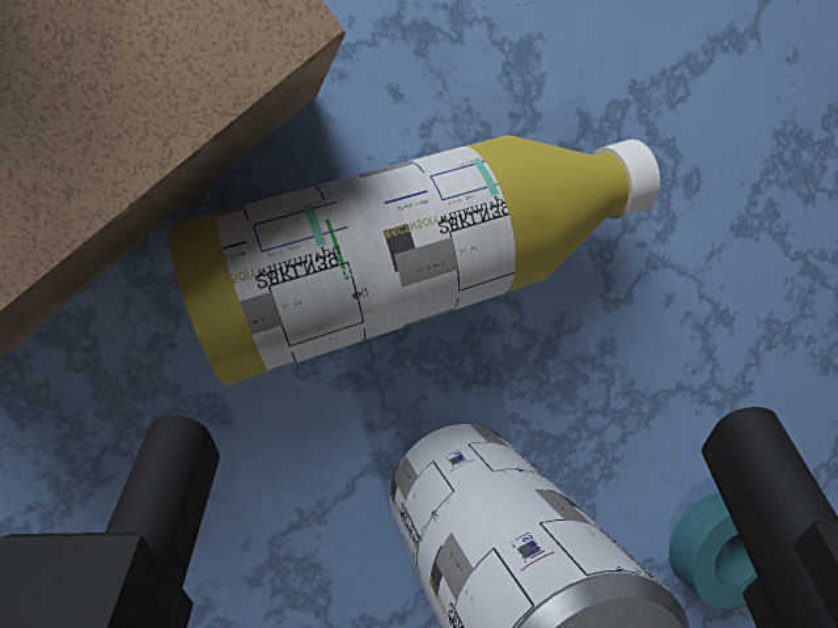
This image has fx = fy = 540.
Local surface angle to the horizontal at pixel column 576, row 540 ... 90°
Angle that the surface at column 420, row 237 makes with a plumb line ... 81°
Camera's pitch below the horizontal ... 71°
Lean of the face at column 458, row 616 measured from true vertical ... 0°
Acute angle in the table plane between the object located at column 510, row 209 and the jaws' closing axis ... 15°
